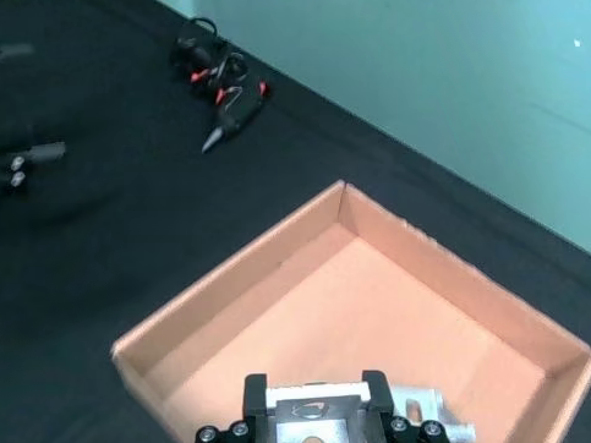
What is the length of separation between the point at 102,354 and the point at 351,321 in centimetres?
16.3

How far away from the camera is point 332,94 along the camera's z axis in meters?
0.889

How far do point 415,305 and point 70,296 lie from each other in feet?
0.781

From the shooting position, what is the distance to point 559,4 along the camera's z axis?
0.563 metres

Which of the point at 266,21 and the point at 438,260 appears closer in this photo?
the point at 438,260

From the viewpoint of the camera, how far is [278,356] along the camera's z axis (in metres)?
0.305

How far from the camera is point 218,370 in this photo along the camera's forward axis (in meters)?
0.294

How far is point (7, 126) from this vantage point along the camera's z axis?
42.6 cm

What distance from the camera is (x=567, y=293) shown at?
36.8cm

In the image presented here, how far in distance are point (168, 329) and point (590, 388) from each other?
0.896 feet

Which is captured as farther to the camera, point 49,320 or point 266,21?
point 266,21

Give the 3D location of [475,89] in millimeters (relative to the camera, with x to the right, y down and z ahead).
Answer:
(254, -187, 690)

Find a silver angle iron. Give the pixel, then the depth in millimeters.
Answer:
(313, 435), 153 millimeters

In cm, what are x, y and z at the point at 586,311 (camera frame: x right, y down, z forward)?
(21.4, 6.6, 35.9)

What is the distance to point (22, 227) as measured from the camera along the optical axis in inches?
13.87

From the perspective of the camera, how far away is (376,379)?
0.154m

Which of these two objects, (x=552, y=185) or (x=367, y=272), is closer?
(x=367, y=272)

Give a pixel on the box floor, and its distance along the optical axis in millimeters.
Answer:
(354, 296), 343 millimeters

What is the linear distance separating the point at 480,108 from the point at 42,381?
0.644 meters
